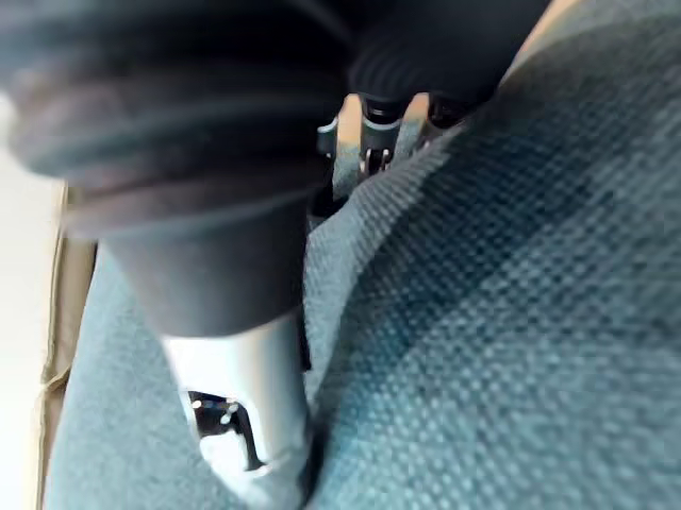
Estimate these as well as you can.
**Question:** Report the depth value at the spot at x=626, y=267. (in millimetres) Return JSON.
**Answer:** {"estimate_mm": 66}

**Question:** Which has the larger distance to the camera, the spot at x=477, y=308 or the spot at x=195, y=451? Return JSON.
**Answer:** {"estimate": "spot at x=195, y=451"}

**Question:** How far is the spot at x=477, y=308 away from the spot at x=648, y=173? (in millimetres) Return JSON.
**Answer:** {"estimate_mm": 53}

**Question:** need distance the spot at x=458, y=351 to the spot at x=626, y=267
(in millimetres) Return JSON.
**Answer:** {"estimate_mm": 39}

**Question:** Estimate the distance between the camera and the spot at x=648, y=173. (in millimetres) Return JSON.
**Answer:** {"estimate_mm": 73}

